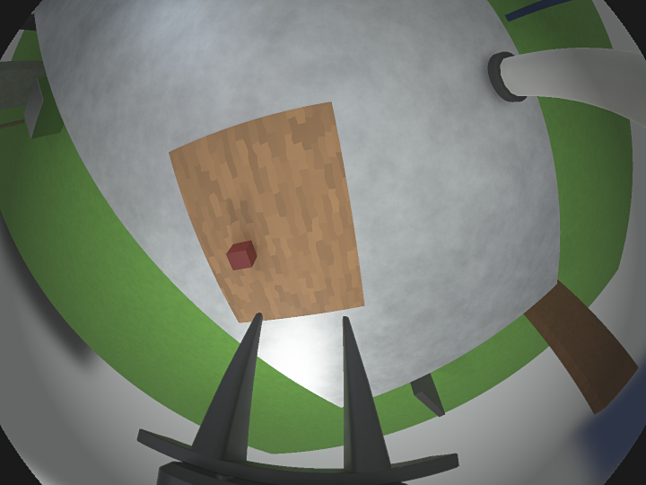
> Length of the straight line joining the surface at column 257, row 11 and the surface at column 297, row 48? Round it. Write numbers in words.
nine centimetres
> Please report the distance between the lens and the block seen at column 241, row 255. Round it. Write numbers in words.
thirty-three centimetres
> The surface at column 422, row 261 farther than the surface at column 297, row 48 by? Round it. Write numbers in words.
fifteen centimetres
> How far from the camera would you say the surface at column 255, row 152 is? Round it. Write numbers in words.
twenty-nine centimetres
> Which is farther away in this picture, the surface at column 108, row 180 or the surface at column 257, row 11?
the surface at column 108, row 180
> Find the depth of the surface at column 210, row 338. Round it. Write numbers in words.
one hundred eighty centimetres
> I want to know how far the surface at column 63, row 224 is from the camera. Round it. Write numbers in words.
one hundred twenty-five centimetres
